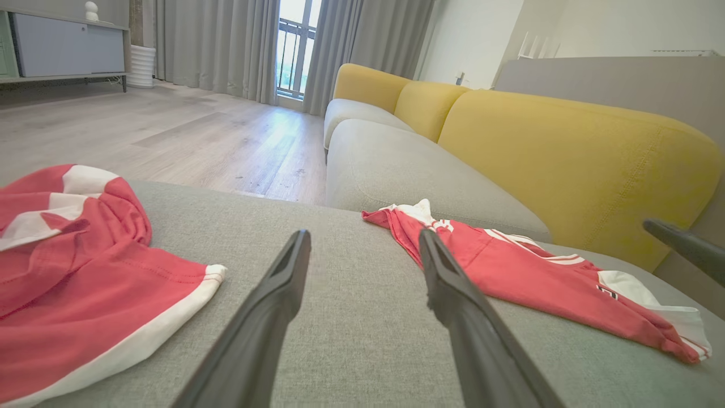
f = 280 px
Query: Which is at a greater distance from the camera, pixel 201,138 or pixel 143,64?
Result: Pixel 143,64.
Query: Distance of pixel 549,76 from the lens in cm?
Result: 131cm.
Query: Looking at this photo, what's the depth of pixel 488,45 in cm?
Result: 185cm.
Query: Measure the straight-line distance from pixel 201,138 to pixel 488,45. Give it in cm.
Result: 198cm.
